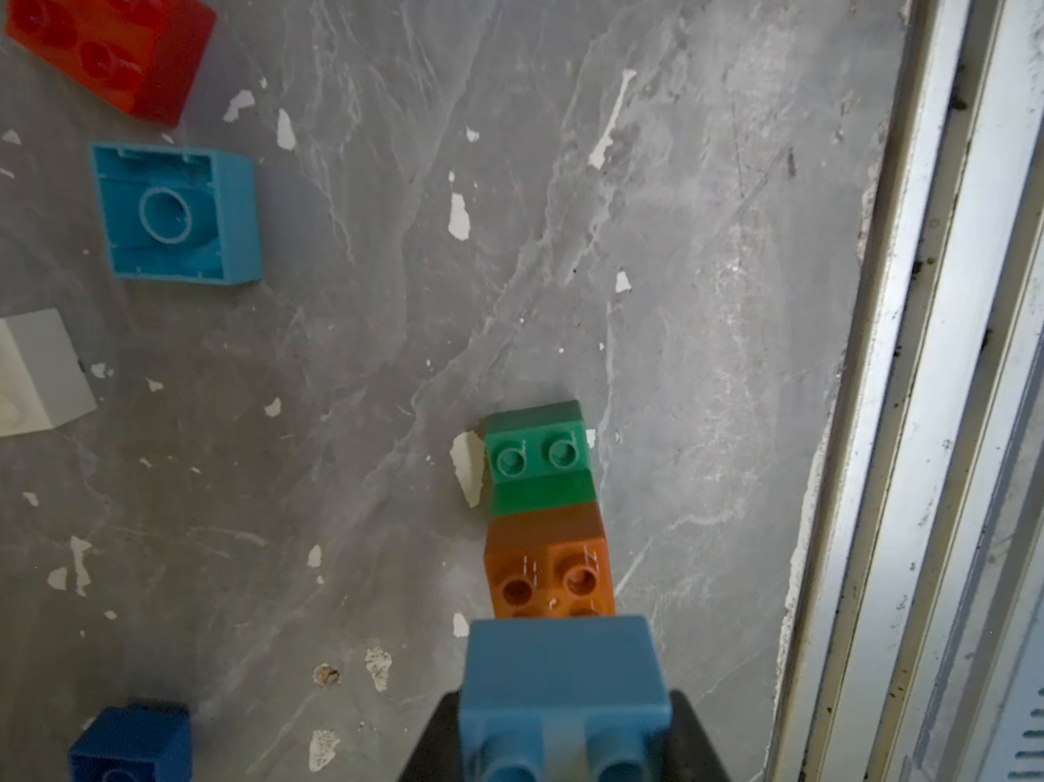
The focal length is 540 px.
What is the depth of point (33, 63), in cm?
14.9
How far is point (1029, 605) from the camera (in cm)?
20.9
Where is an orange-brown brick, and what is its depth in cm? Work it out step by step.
Location: (548, 552)
Endpoints: (487, 574), (608, 558)
Apparent size = √((608 − 487)² + (574 − 558)²) = 122 px
Physical size ≈ 3.1 cm
Distance = focal length × physical size / apparent size = 540 × 3.1 / 122 = 13.7 cm
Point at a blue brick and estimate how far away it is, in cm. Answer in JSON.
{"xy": [178, 197], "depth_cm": 14.0}
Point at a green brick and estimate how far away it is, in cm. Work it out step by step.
Location: (526, 495)
Endpoints: (491, 499), (593, 486)
Apparent size = √((593 − 491)² + (499 − 486)²) = 103 px
Physical size ≈ 3.0 cm
Distance = focal length × physical size / apparent size = 540 × 3.0 / 103 = 15.7 cm
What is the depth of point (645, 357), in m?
0.18
